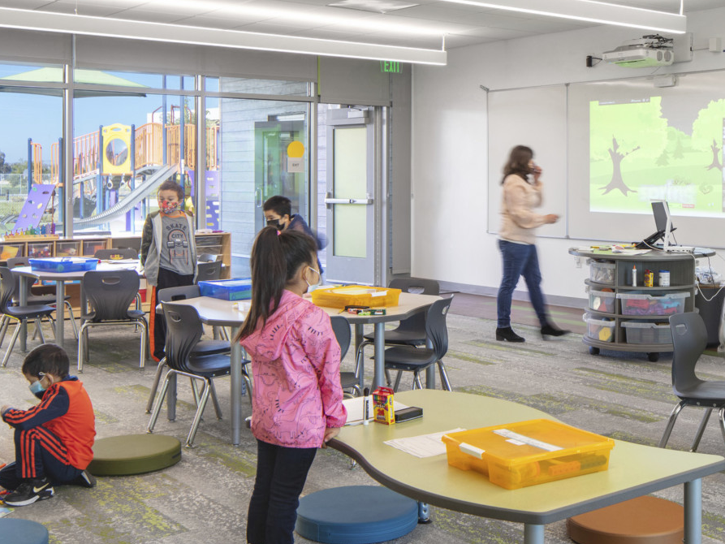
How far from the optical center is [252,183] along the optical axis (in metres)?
13.4

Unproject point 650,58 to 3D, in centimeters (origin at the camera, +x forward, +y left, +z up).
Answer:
(1016, -309, 229)

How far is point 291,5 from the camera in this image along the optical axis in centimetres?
974

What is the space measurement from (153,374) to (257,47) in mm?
3833

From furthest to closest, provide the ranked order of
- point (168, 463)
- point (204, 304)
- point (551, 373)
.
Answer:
point (551, 373) → point (204, 304) → point (168, 463)

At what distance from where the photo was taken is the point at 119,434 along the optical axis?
6.03m

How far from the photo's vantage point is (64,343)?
9.16m

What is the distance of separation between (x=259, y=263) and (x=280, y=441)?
0.65 meters

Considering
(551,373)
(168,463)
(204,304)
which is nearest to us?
(168,463)

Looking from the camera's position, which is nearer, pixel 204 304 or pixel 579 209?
pixel 204 304

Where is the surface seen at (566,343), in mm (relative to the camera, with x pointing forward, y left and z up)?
(9213, -1977, -689)

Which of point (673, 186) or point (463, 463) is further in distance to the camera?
point (673, 186)

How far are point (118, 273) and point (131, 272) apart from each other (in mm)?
145

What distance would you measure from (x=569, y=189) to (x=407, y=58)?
258cm

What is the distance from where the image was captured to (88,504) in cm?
483

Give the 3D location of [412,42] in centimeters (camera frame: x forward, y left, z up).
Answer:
(1257, -66, 298)

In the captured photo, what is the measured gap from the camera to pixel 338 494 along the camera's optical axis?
15.2ft

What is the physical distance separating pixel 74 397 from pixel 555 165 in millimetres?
8307

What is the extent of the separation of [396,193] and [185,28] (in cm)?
514

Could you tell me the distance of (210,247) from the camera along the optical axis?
12.2 meters

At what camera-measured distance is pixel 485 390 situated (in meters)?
7.18

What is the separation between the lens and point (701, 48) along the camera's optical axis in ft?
33.3

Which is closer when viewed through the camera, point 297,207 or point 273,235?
point 273,235
